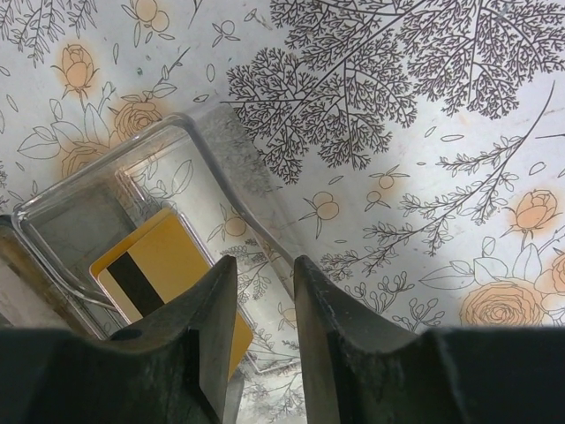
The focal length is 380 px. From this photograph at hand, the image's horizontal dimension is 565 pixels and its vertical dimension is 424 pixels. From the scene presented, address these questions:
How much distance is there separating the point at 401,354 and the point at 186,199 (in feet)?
0.550

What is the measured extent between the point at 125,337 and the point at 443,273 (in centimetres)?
16.6

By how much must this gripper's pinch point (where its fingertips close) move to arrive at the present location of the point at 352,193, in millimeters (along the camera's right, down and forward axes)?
(40, -29, 34)

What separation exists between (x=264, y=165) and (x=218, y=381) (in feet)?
0.358

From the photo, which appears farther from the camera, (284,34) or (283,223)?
(283,223)

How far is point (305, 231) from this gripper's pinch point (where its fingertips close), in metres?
0.050

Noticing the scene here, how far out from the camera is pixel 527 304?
195mm

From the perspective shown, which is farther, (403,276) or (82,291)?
(82,291)

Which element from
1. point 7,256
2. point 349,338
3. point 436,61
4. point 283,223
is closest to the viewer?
point 349,338

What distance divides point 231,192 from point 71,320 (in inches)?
5.35

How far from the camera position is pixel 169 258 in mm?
184

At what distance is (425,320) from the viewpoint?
205 millimetres

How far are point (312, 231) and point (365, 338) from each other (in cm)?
12.4

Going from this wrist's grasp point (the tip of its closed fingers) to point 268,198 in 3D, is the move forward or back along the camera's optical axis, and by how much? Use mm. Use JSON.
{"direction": "forward", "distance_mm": 40}

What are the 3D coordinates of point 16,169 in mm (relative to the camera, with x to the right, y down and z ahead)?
(-145, -23, 200)

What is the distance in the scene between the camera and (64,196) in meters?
0.201

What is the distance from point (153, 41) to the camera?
16.7 cm

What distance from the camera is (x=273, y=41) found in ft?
0.529

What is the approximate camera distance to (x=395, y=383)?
4.2cm

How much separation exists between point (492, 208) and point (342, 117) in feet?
0.265

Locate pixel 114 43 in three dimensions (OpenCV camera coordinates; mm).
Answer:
(-76, -76, 169)

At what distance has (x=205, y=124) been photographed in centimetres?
17.8

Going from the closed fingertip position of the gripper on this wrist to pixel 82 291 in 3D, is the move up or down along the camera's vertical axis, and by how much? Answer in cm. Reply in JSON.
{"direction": "down", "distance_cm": 2.8}

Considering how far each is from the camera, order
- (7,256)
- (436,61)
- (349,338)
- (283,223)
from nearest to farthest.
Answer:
(349,338), (436,61), (283,223), (7,256)

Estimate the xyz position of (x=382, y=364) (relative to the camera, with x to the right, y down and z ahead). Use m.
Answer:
(0.011, 0.017, 0.044)

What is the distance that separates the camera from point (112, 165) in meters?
0.191

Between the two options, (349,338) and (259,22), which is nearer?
(349,338)
